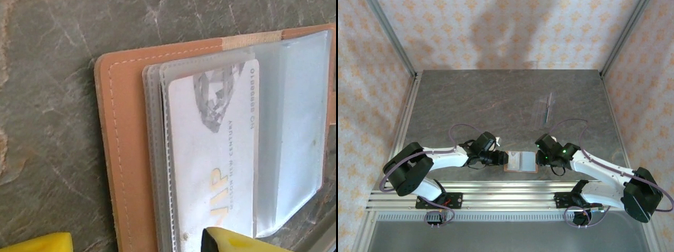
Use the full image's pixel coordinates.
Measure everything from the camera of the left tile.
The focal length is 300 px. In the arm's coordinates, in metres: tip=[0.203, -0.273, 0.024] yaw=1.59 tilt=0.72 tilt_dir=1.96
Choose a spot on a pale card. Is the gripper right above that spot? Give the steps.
Pale card: at (214, 156)
Where the gripper would land: (123, 234)
Error right in the image ≈ 0.035 m
Error up in the image ≈ 0.021 m
Image right, in the arm's axes = (cos(yaw), sin(yaw)) = (cos(1.59), sin(1.59)) = (-0.019, 1.000)
Image up, in the arm's axes = (-sin(yaw), cos(yaw)) = (-1.000, -0.019)
Move = error right * image right + error up * image up = 0.035 * (-0.019, 1.000) + 0.021 * (-1.000, -0.019) = (-0.022, 0.035) m
New position = tip + move = (0.203, -0.273) + (-0.022, 0.035) = (0.181, -0.238) m
Length of the move = sqrt((-0.022)^2 + 0.035^2) = 0.041 m
Lined up (within 0.02 m)? 0.041 >= 0.02, so no
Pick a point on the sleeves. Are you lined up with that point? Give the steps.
Sleeves: at (290, 133)
Where the gripper would land: (123, 234)
Error right in the image ≈ 0.095 m
Error up in the image ≈ 0.021 m
Image right, in the arm's axes = (cos(yaw), sin(yaw)) = (cos(1.59), sin(1.59)) = (-0.019, 1.000)
Image up, in the arm's axes = (-sin(yaw), cos(yaw)) = (-1.000, -0.019)
Move = error right * image right + error up * image up = 0.095 * (-0.019, 1.000) + 0.021 * (-1.000, -0.019) = (-0.023, 0.095) m
New position = tip + move = (0.203, -0.273) + (-0.023, 0.095) = (0.180, -0.178) m
Length of the move = sqrt((-0.023)^2 + 0.095^2) = 0.098 m
Lined up (within 0.02 m)? 0.098 >= 0.02, so no
